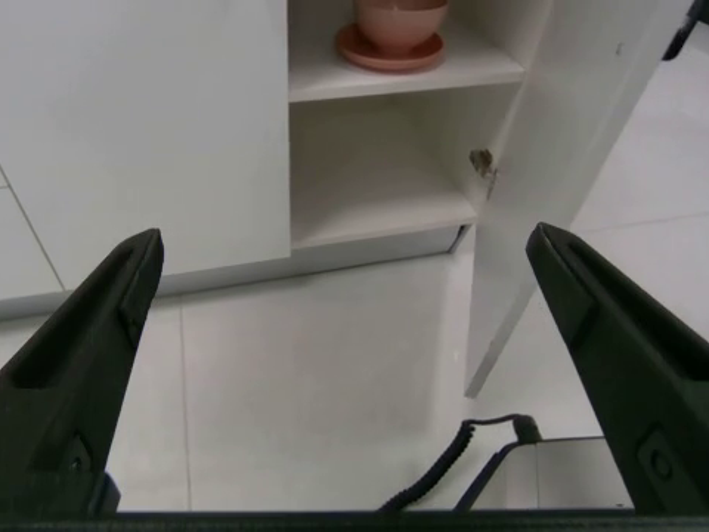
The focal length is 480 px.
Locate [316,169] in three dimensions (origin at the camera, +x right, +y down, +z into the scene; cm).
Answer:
(-7.7, -19.4, 98.0)

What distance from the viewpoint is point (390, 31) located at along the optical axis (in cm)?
70.6

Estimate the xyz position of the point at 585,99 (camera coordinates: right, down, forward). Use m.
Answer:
(0.302, -0.217, 0.659)

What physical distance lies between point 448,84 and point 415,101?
13.08 inches

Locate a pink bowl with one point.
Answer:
(402, 15)

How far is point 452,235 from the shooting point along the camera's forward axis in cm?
99.6

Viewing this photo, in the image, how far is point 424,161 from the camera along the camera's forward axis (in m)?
1.02

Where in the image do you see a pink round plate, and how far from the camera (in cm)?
[390, 53], 72.6 cm

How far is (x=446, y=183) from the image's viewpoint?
981 millimetres

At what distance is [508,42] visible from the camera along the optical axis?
766 millimetres

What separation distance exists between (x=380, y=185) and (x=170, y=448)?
23.67 inches

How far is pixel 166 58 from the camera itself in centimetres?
55.9

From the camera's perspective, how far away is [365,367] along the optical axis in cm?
81.3

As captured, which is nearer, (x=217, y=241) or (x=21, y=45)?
(x=21, y=45)

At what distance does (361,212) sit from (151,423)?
509 mm

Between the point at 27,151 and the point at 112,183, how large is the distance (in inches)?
4.25

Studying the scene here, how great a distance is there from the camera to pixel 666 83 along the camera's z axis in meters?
1.77

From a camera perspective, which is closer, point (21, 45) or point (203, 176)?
point (21, 45)

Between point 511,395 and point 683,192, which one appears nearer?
point 511,395
